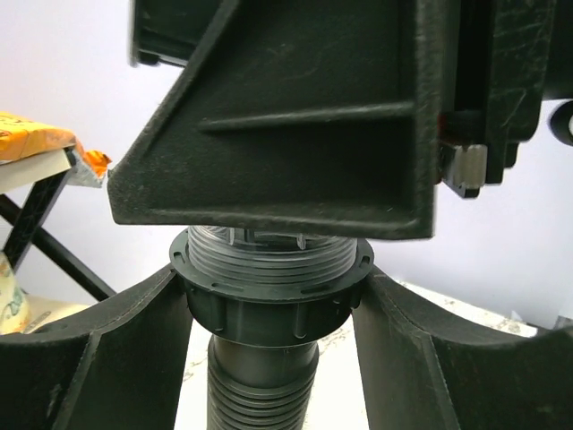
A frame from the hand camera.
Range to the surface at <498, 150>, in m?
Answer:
roughly 0.067 m
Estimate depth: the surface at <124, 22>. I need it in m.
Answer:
roughly 0.604 m
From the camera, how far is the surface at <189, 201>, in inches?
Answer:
roughly 3.3 in
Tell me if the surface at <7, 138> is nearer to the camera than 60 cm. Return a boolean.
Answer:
true
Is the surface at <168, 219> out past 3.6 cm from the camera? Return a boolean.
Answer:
true
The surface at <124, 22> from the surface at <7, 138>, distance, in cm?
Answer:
roughly 44.1 cm
